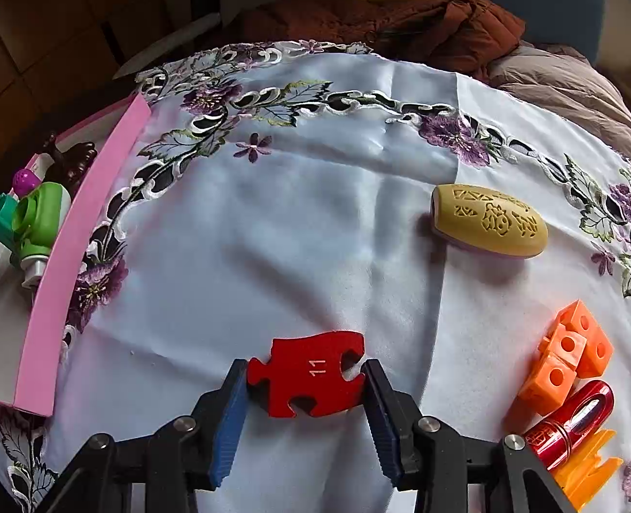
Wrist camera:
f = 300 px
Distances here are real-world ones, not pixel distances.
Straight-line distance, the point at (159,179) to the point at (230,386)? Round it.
~18 cm
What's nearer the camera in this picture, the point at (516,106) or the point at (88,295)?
the point at (88,295)
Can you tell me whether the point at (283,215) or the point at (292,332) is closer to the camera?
the point at (292,332)
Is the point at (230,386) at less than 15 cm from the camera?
yes
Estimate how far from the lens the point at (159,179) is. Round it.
~20 cm
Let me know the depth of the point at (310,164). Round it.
~19 cm
